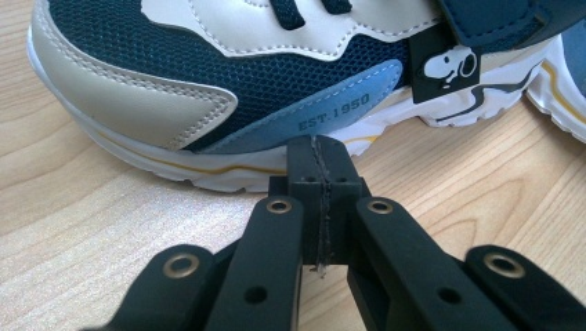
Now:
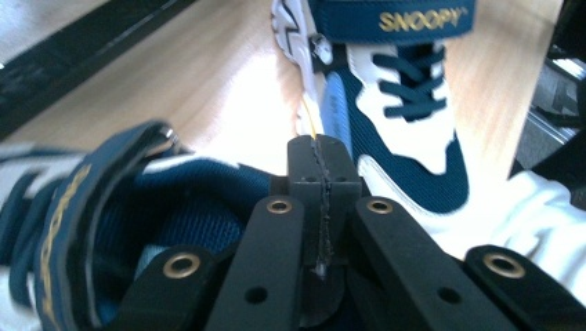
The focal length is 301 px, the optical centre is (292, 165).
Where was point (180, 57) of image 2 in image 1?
out of view
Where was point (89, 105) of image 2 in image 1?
out of view
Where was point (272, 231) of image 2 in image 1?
on the gripper
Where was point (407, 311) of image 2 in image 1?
on the gripper
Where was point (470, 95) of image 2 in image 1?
out of view
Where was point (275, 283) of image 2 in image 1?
on the gripper
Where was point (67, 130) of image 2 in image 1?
out of view
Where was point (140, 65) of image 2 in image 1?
out of view
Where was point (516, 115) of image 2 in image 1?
out of view
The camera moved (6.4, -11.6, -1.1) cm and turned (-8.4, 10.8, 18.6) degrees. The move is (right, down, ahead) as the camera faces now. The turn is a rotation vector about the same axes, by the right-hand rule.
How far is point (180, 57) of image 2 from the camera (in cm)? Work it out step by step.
Match in image 1: out of view, so can't triangulate
Depth by eye ≈ 20.6 cm
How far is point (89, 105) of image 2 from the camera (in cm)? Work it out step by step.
Match in image 1: out of view, so can't triangulate
Depth by eye ≈ 18.0 cm
